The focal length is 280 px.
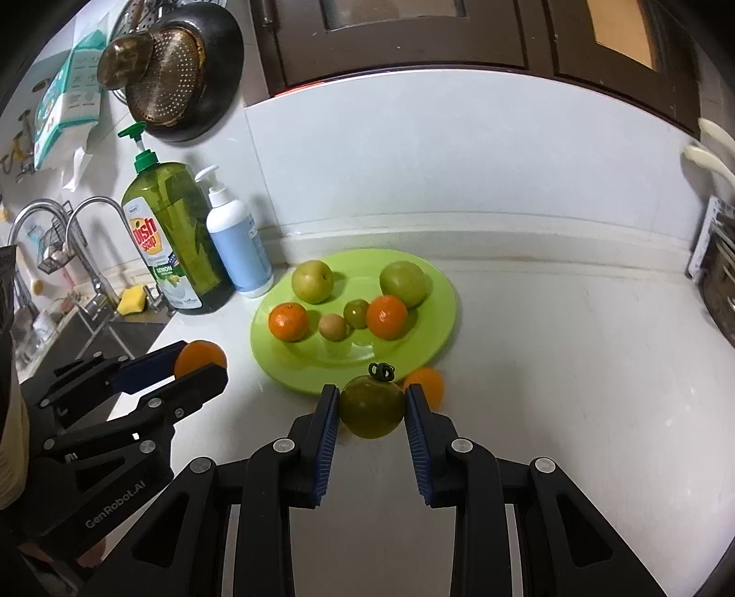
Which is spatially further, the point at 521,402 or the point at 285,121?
the point at 285,121

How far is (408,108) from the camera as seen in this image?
0.255 metres

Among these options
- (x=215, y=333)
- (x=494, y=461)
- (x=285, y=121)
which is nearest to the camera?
(x=494, y=461)

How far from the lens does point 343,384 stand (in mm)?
228

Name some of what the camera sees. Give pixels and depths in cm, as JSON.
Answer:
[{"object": "green tomato", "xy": [372, 407], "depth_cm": 10.9}]

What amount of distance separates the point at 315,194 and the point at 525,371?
32.6 cm

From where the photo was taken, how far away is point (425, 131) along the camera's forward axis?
272 mm

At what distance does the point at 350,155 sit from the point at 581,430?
376 mm

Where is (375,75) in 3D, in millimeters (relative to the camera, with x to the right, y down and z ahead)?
(4, -269, 232)

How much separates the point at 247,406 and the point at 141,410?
0.541 feet

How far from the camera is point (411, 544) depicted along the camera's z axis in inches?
5.50

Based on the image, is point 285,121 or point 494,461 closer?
point 494,461

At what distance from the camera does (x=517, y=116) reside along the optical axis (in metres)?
0.232

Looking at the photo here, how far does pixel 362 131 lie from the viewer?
0.283m

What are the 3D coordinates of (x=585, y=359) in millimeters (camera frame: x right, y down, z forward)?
(210, 43, 217)

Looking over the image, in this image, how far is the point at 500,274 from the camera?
12.97 inches

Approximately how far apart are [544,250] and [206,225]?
0.460 meters

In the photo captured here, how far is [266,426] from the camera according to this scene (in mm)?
224
